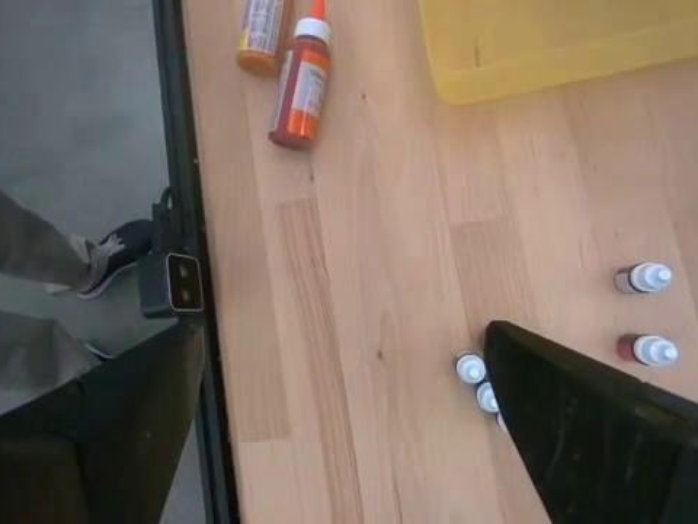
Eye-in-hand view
**Does the point at x=160, y=433 appear deeper in the image than the point at x=69, y=153?**
no

**What's the distance to the point at x=438, y=443 from the camera position? Use a full sentence.**
From the viewpoint of this photo, the point at x=438, y=443 is 33.7 centimetres away.

**What distance separates the point at x=169, y=150 from the camera? Use a full sentence.**
The estimated depth of the point at x=169, y=150 from the camera is 39.6 centimetres.

**In terms of depth, which comes first from the camera: the point at x=185, y=137 or the point at x=598, y=271? Use a full sentence.**
Comparing the point at x=185, y=137 with the point at x=598, y=271, the nearer to the camera is the point at x=598, y=271.

